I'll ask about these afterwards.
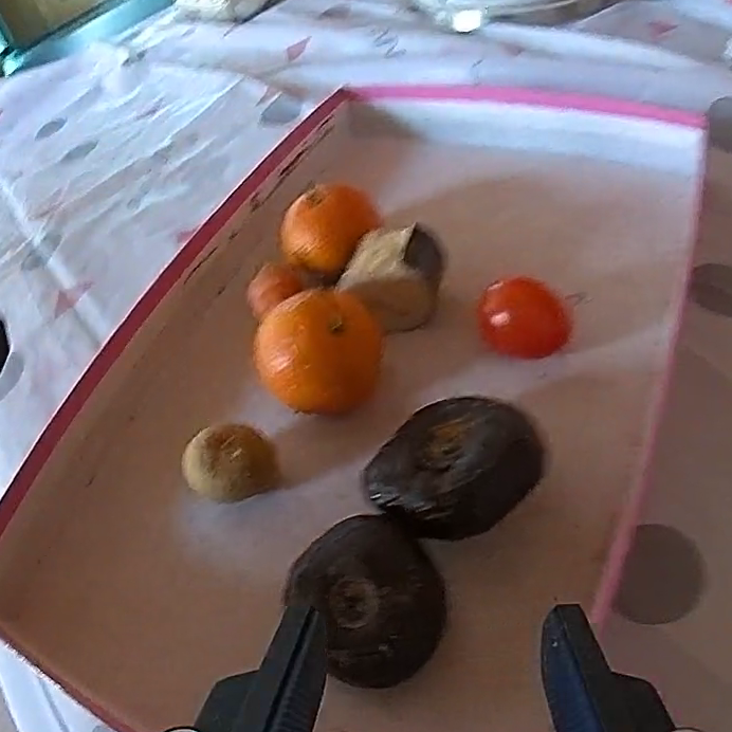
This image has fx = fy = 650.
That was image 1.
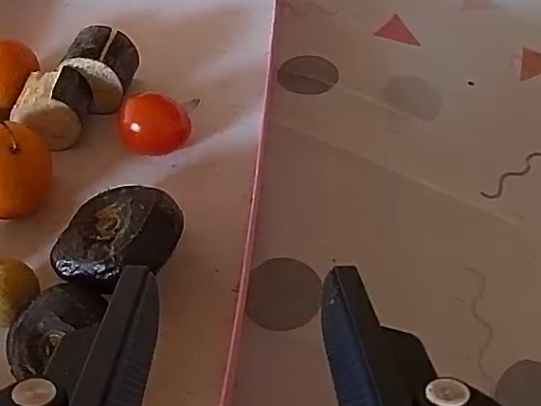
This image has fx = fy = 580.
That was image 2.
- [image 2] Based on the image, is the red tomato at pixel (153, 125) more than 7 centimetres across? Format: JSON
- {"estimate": false}
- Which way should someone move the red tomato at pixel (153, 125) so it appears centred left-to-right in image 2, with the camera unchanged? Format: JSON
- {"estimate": "right"}
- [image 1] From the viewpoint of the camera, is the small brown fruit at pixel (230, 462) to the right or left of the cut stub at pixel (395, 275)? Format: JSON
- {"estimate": "left"}
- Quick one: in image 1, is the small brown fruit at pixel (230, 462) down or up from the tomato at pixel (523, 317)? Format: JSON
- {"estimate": "down"}
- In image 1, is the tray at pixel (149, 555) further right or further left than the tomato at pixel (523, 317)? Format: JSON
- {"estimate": "left"}
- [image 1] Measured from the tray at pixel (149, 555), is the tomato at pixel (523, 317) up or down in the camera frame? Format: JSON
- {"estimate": "up"}
